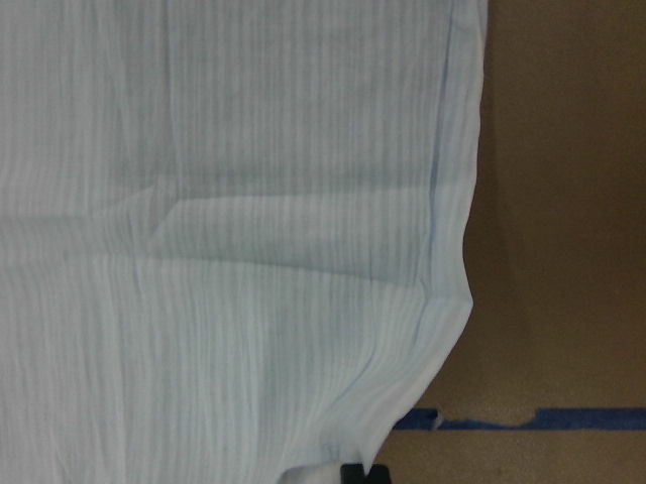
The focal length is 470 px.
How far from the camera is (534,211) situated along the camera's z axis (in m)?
0.193

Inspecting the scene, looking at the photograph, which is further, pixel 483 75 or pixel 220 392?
pixel 220 392

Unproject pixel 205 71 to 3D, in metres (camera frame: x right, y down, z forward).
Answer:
(-0.050, -0.072, 0.198)

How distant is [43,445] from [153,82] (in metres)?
0.180

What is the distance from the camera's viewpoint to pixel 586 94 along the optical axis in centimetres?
18.7

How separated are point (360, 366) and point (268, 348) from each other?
41 mm

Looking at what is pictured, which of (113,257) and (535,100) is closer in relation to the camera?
(535,100)

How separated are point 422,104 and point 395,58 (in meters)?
0.022

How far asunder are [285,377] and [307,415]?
19 mm

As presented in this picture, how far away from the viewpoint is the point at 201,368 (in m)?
0.212

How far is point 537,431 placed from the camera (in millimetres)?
203

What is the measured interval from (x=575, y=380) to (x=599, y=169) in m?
0.089

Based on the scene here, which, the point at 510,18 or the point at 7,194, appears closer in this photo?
the point at 510,18

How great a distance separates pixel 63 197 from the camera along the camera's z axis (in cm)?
20.9

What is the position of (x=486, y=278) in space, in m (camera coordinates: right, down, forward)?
(0.069, 0.016, 0.198)

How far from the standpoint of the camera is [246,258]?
204mm

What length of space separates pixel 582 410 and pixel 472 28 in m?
0.167

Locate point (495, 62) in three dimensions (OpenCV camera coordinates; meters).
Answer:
(0.069, -0.072, 0.189)

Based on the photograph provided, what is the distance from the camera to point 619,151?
18.8 centimetres

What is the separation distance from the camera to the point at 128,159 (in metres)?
0.205

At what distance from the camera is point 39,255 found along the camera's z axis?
8.37 inches
